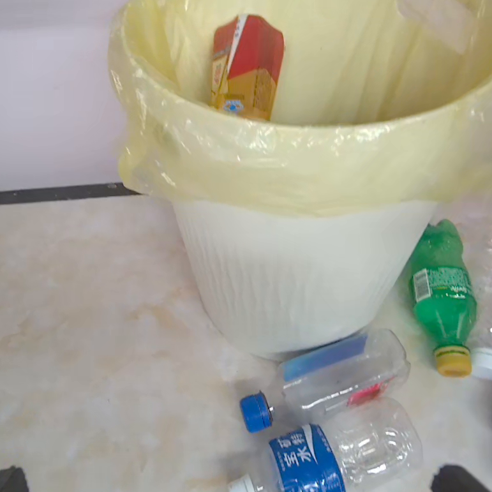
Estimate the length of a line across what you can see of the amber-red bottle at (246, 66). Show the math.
True size ≈ 6.2 cm
Endpoints: (212, 60), (280, 72)
Apparent size = √((280 - 212)² + (72 - 60)²) = 69 px
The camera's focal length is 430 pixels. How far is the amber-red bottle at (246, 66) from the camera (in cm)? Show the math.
Distance = focal length · true size / apparent size = 430 · 6.2 / 69 = 38.6 cm
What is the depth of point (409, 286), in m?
0.475
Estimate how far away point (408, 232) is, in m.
0.307
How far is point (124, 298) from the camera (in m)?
0.517
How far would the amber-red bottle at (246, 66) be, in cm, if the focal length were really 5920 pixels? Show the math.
Distance = focal length · true size / apparent size = 5920 · 6.2 / 69 = 531.9 cm
